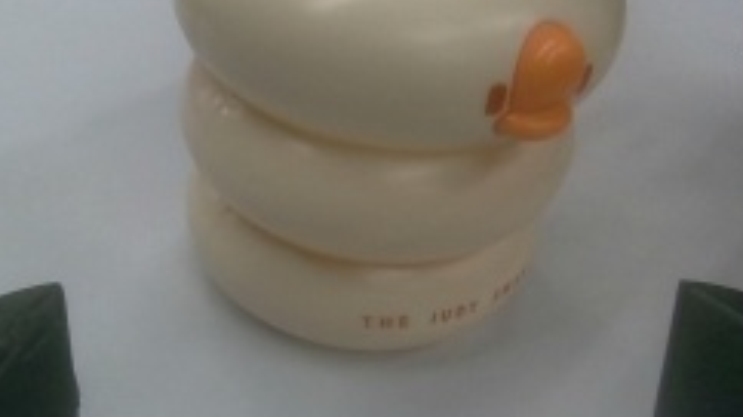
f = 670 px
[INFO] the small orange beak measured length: 20 millimetres.
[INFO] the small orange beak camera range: 119 millimetres.
